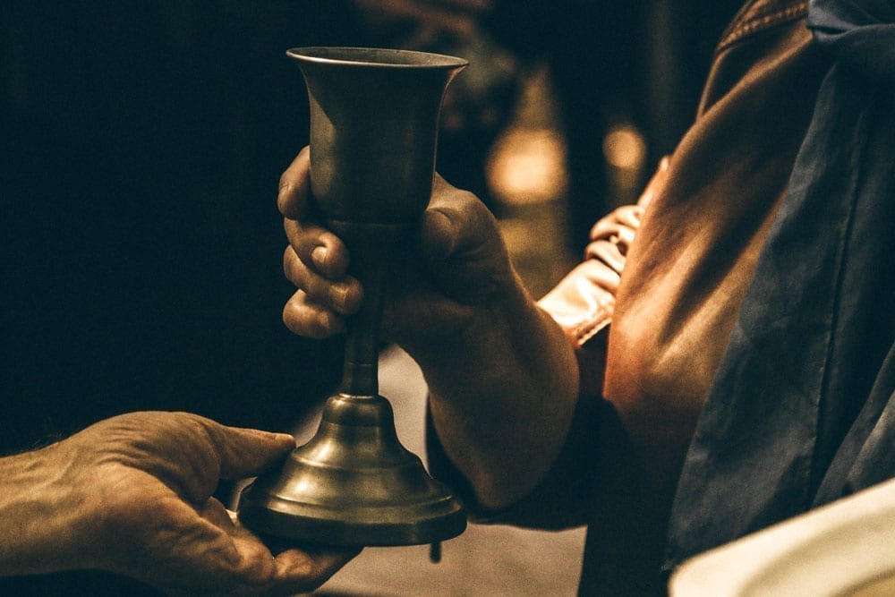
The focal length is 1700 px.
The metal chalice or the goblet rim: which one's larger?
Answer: the metal chalice
